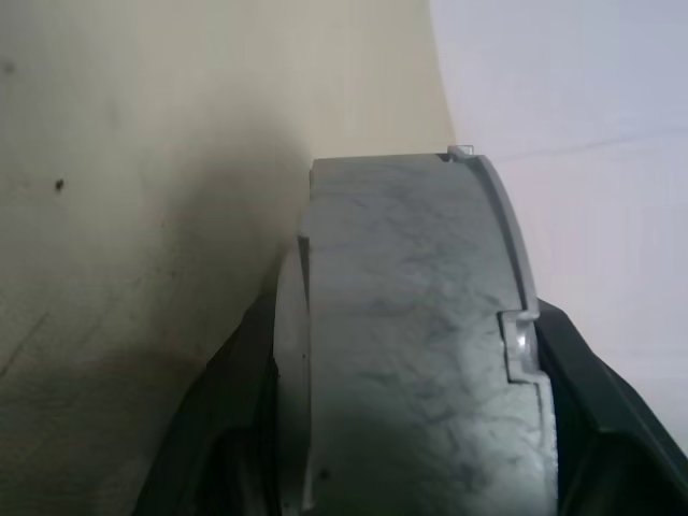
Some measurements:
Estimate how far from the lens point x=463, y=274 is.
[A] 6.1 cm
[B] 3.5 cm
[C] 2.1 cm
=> A
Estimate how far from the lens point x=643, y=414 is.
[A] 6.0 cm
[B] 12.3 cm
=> A
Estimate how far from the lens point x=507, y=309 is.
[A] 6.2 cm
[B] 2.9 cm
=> A
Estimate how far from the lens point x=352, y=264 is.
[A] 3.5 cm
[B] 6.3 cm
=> B
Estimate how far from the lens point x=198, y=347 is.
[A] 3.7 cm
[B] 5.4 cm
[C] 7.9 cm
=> C
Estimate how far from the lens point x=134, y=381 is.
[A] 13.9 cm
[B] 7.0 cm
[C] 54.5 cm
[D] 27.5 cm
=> B
